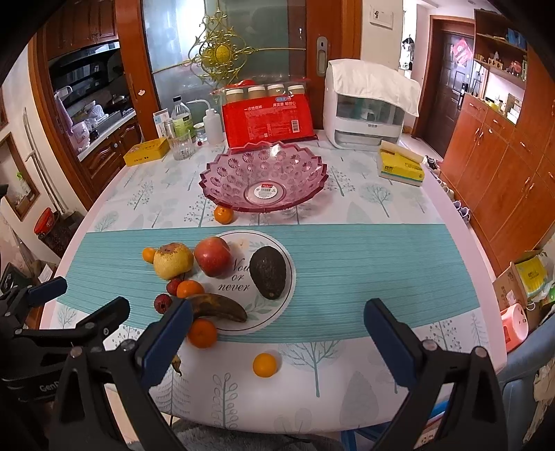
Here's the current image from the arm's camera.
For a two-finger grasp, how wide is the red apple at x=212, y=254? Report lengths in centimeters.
5.6 cm.
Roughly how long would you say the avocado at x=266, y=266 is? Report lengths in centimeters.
8.0 cm.
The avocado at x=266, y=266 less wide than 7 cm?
Yes.
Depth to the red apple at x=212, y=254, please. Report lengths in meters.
0.319 m.
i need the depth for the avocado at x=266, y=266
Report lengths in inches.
12.1 in.
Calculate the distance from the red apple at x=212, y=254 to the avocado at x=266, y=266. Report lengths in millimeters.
87 mm.
